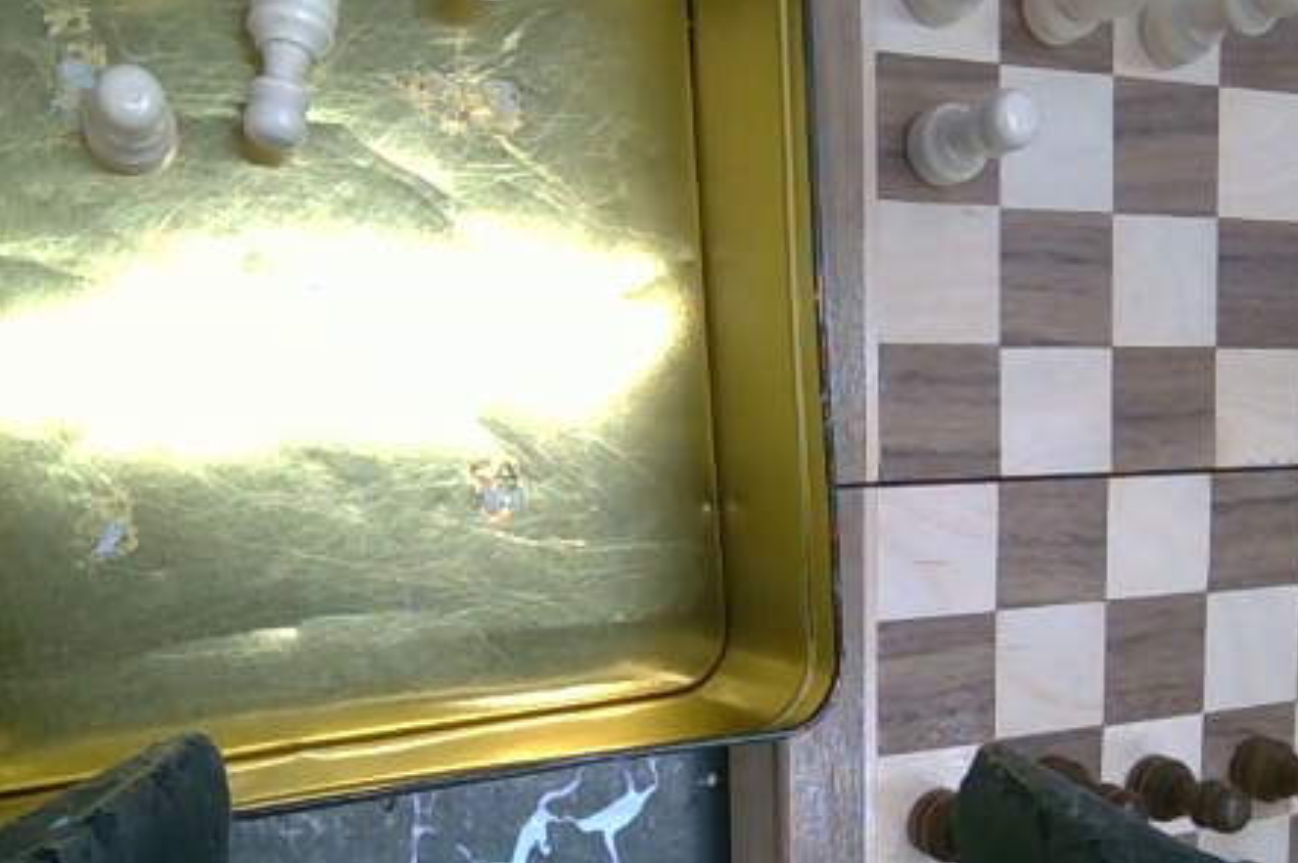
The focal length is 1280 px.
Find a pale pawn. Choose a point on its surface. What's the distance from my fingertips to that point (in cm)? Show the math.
Where the fingertips would meet: pixel (588, 768), depth ≈ 14.9 cm
Pale pawn: pixel (964, 136), depth ≈ 25.1 cm
Forward = object depth − fingertip depth = 25.1 − 14.9 = 10.2 cm
Right of the fingertips ≈ 7.3 cm
Down from the fingertips ≈ -11.3 cm
Total distance = √(forward² + right² + down²) = √(10.2² + 7.3² + (-11.3)²) = 16.9 cm
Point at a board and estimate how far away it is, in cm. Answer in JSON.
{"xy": [1249, 406], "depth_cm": 30.1}
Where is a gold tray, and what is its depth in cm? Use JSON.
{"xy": [359, 503], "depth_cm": 25.3}
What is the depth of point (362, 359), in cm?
25.0
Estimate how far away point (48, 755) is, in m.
0.237
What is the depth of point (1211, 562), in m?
0.303
